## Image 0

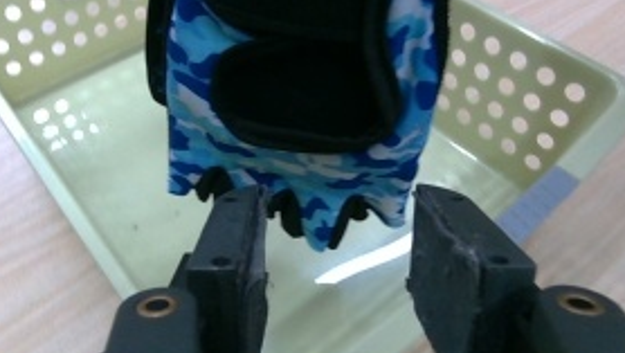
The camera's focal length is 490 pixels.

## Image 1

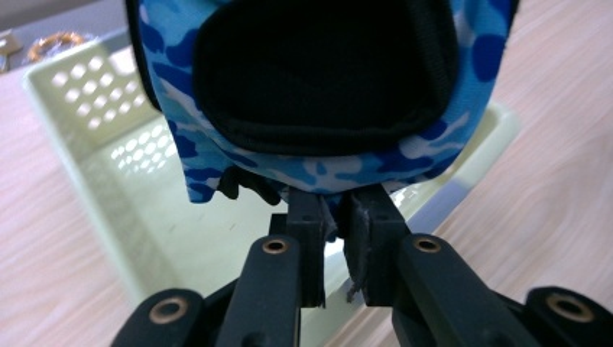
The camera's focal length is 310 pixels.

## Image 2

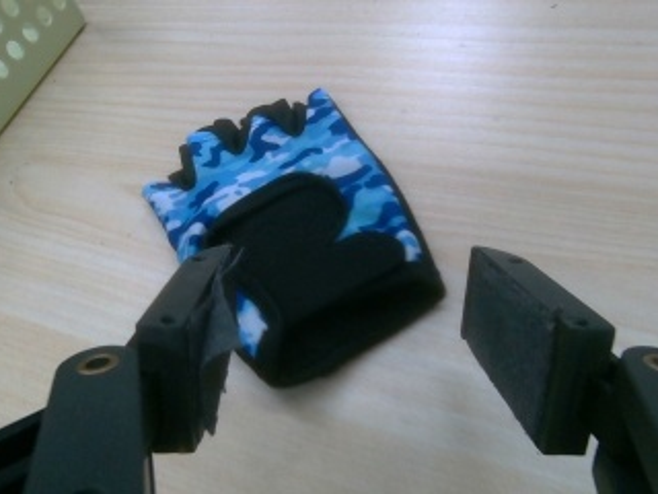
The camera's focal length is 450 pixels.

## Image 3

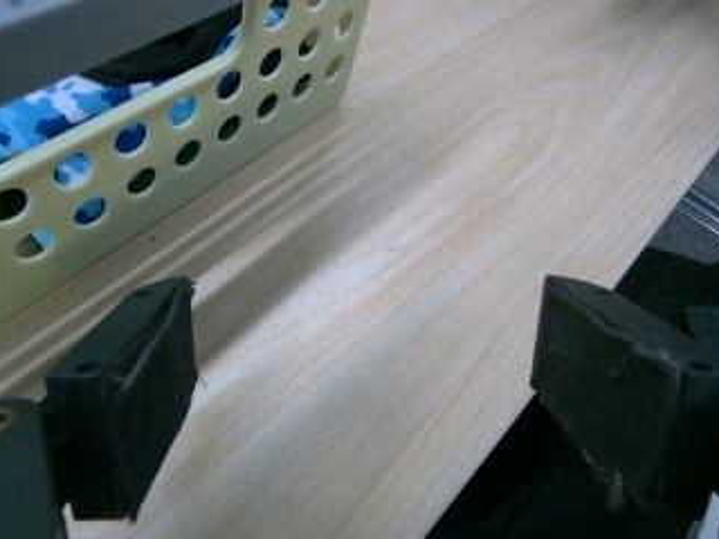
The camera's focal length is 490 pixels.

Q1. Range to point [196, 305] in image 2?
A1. about 3.0 in

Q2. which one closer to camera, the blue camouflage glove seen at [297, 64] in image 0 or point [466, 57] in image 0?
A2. the blue camouflage glove seen at [297, 64] in image 0

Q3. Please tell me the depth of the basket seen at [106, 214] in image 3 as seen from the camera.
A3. about 4.7 in

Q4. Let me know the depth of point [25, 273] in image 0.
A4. about 9.3 in

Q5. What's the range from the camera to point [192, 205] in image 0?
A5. about 10.4 in

